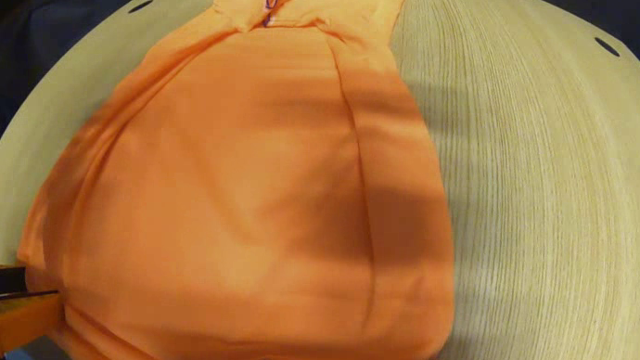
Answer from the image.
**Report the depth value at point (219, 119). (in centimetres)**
18.1 cm

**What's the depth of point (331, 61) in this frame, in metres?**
0.205 m

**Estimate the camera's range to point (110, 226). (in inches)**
5.9 in

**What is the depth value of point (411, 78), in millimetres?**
205 mm

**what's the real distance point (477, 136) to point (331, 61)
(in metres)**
0.117 m

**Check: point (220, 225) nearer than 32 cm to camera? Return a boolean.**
true

